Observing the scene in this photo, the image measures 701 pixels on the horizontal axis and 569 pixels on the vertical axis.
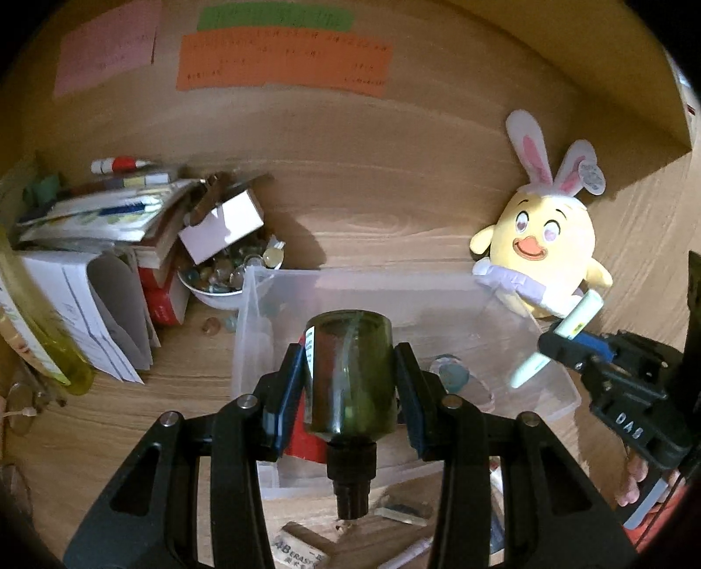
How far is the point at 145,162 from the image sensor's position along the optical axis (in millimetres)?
189

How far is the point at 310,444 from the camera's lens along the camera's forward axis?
0.424 ft

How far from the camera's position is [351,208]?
30.9 cm

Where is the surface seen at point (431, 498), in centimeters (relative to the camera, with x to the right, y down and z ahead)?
(6.3, 16.8, 15.1)

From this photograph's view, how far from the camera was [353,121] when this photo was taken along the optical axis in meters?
0.240

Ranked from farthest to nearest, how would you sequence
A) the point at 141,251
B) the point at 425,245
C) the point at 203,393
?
the point at 425,245, the point at 203,393, the point at 141,251

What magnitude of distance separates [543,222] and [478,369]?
19.2 centimetres

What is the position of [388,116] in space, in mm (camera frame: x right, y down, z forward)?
(41, -175, 243)

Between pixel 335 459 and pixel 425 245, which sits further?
pixel 425 245

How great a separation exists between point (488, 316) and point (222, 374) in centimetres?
28.5

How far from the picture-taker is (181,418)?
0.064m

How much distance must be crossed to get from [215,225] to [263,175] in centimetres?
8.7

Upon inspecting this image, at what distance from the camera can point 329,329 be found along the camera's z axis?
105 mm

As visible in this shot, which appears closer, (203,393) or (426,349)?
(203,393)

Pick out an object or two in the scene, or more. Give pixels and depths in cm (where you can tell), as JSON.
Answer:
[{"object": "dark green glass bottle", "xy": [351, 372]}, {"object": "clear plastic bin", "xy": [281, 285]}, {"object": "white box", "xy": [224, 228], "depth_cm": 20.6}, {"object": "eraser", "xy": [298, 552]}]

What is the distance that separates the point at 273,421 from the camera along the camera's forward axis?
0.233ft

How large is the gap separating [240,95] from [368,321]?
0.239 metres

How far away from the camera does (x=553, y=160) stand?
0.302 meters
